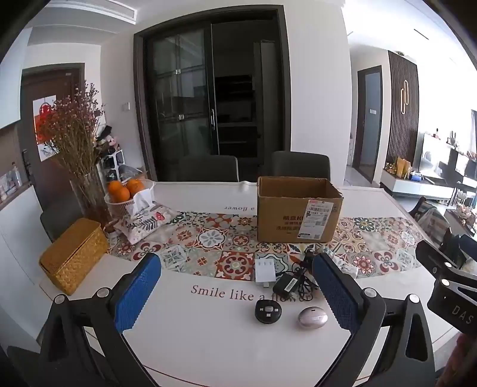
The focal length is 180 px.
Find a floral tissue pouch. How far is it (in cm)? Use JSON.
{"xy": [146, 220], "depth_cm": 57.2}
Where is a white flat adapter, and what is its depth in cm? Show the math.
Position in the image: (265, 269)
Edge pixels: (254, 273), (275, 272)
Size in the image = sqrt((275 - 254)^2 + (273 - 272)^2) = 21 px
Real size ≈ 5.1 cm
Distance from the camera = focal length * real size / size in the image = 180 * 5.1 / 21 = 43.7 cm
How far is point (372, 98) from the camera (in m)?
2.546
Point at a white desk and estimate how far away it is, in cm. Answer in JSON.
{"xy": [208, 342], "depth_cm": 28.0}
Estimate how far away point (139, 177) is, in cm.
184.9
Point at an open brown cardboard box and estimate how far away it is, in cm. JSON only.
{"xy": [298, 214], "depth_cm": 47.0}
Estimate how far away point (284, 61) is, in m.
1.215
